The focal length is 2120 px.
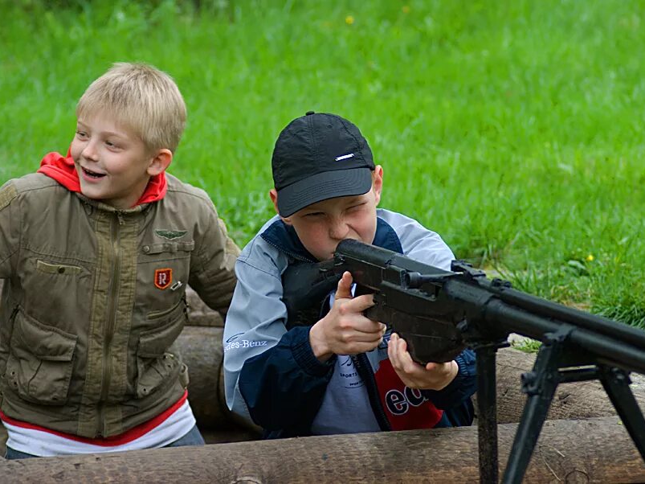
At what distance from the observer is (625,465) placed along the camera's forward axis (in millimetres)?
5165

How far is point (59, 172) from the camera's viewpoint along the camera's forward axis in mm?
6136

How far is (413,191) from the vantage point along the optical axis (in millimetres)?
11464

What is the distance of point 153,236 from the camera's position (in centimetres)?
627

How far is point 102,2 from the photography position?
17.9 meters

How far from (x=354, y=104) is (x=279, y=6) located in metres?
3.53

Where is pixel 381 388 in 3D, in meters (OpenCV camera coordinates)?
(0.16, 0.39, 5.60)

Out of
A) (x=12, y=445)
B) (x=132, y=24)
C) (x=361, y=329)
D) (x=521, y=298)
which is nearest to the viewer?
(x=521, y=298)

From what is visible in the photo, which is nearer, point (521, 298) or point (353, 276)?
point (521, 298)

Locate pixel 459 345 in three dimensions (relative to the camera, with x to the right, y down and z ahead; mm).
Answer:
(271, 204, 4178)

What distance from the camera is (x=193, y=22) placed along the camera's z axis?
18.0m

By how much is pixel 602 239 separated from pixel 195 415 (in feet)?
8.46

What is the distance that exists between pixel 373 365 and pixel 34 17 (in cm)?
1254

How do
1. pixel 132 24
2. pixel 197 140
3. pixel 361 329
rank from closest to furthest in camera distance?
pixel 361 329 → pixel 197 140 → pixel 132 24

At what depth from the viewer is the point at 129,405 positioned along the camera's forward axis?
6.46 metres

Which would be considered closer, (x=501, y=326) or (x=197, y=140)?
(x=501, y=326)

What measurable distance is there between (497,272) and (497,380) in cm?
310

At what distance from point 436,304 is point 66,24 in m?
13.6

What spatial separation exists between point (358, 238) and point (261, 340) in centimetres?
38

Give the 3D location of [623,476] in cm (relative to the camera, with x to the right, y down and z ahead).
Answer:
(74, 57, 518)

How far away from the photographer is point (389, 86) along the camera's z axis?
15.9 meters

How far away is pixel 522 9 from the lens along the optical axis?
18074 millimetres

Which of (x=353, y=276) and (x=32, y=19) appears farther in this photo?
(x=32, y=19)
